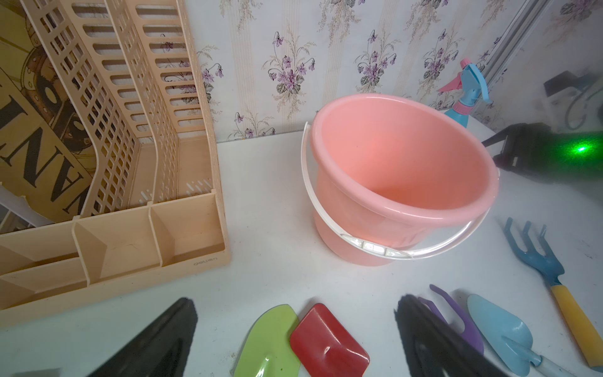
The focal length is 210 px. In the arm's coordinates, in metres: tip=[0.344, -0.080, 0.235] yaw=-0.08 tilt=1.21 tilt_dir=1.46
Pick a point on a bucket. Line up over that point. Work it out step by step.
Bucket: at (401, 156)
Where the gripper would land: (284, 360)
Error right in the picture ~ 0.185 m
Error up in the picture ~ 0.246 m
Picture right, in the arm's axes = (cos(yaw), sin(yaw)) = (cos(-0.08), sin(-0.08)) = (0.997, -0.080)
Picture up, in the arm's axes = (-sin(yaw), cos(yaw)) = (0.080, 0.997)
Move = error right * picture right + error up * picture up = 0.185 * (0.997, -0.080) + 0.246 * (0.080, 0.997) = (0.204, 0.230) m
Goal = tip + move = (0.344, -0.080) + (0.204, 0.230) = (0.548, 0.150) m
Distance to move = sqrt(0.204**2 + 0.230**2) = 0.307 m
Lined up before moving (within 0.02 m)? 0.307 >= 0.02, so no
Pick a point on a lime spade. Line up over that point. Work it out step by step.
Lime spade: at (270, 339)
Where the gripper would land: (284, 360)
Error right in the picture ~ -0.018 m
Error up in the picture ~ 0.020 m
Picture right, in the arm's axes = (cos(yaw), sin(yaw)) = (cos(-0.08), sin(-0.08)) = (0.997, -0.080)
Picture up, in the arm's axes = (-sin(yaw), cos(yaw)) = (0.080, 0.997)
Move = error right * picture right + error up * picture up = -0.018 * (0.997, -0.080) + 0.020 * (0.080, 0.997) = (-0.016, 0.021) m
Goal = tip + move = (0.344, -0.080) + (-0.016, 0.021) = (0.328, -0.059) m
Distance to move = sqrt((-0.016)**2 + 0.021**2) = 0.026 m
Lined up before moving (within 0.02 m)? 0.026 >= 0.02, so no
